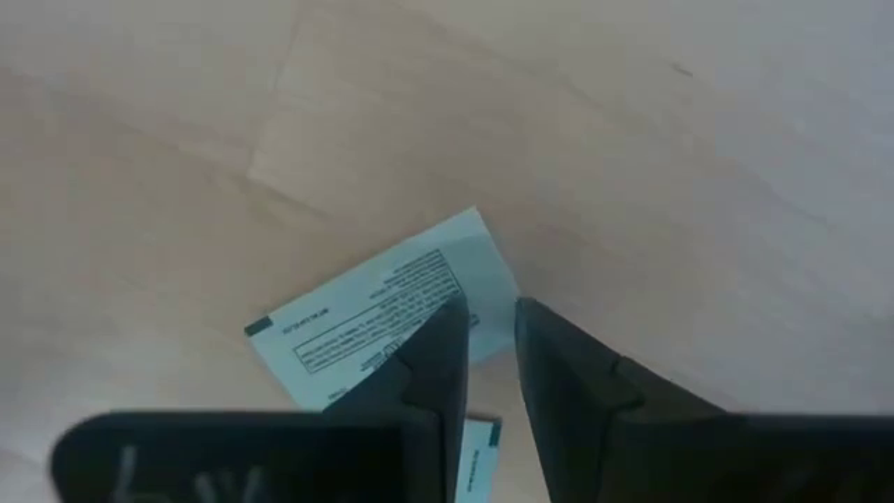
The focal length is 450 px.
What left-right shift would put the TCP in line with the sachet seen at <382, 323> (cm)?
Left 2.4 cm
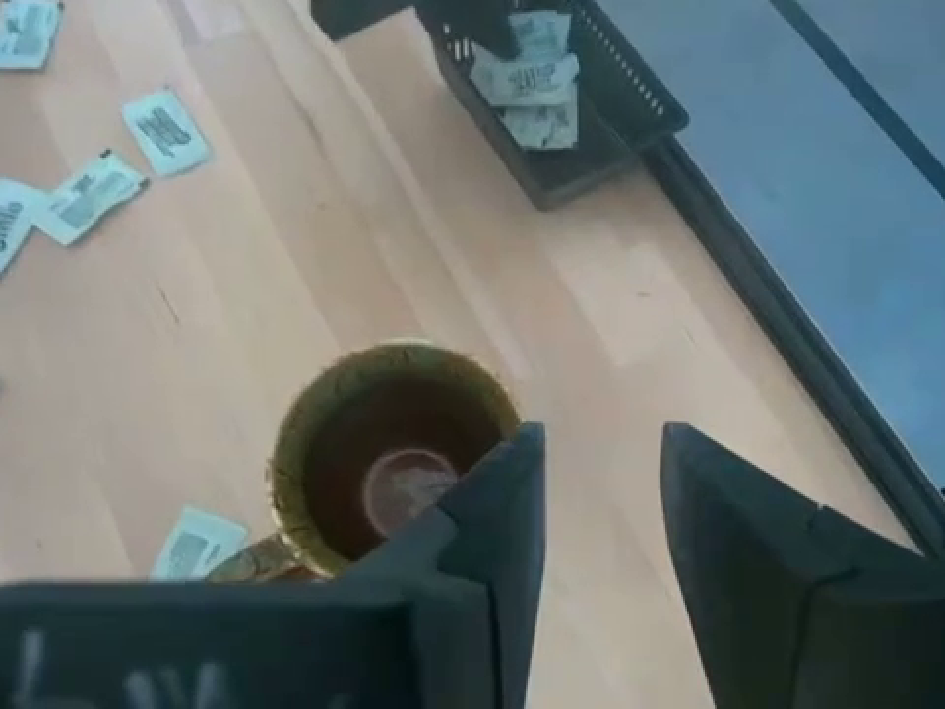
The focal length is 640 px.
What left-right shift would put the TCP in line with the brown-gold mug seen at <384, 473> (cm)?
Left 8.8 cm
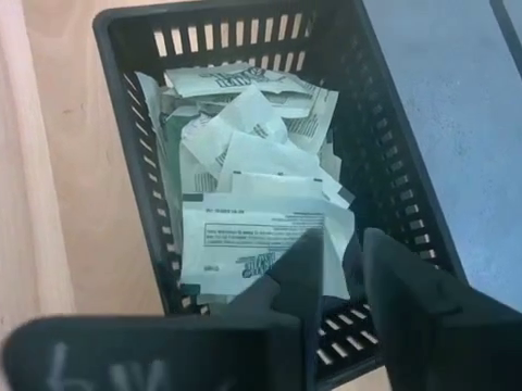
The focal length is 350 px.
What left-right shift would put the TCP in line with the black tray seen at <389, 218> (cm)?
Right 2.9 cm
